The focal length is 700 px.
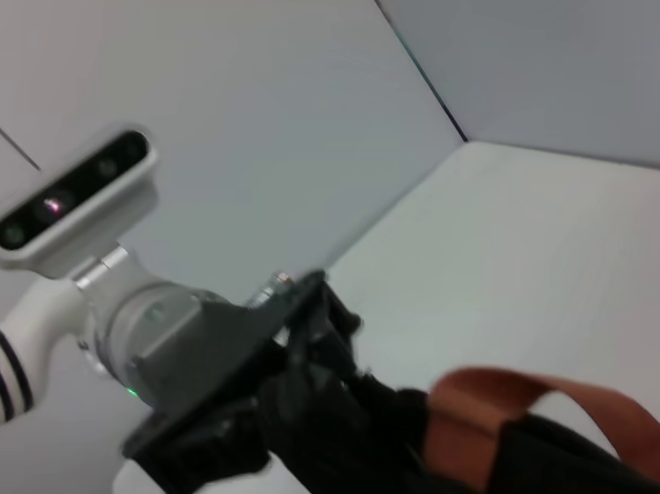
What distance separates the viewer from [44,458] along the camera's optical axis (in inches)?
32.49

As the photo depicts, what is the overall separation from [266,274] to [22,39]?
371mm

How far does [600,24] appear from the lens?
0.570 metres

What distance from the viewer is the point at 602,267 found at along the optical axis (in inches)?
22.76

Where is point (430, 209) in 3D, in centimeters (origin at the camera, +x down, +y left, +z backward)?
(-4.4, -11.7, -82.1)

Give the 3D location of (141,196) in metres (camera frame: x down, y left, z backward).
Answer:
(-0.025, 0.092, -0.345)

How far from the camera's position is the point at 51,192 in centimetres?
31.9

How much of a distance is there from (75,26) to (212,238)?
0.889ft

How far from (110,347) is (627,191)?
0.480 meters

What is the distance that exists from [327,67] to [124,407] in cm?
47.4

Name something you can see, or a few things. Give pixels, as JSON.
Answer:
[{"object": "strap", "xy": [464, 429]}]

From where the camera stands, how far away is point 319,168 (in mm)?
863

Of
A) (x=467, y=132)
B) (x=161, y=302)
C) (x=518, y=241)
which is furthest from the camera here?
(x=467, y=132)

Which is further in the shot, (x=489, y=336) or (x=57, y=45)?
(x=57, y=45)

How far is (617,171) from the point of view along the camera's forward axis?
65.9 centimetres

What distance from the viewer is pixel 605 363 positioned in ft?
1.662

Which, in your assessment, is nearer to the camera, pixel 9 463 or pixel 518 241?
pixel 518 241

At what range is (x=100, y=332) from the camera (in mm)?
355
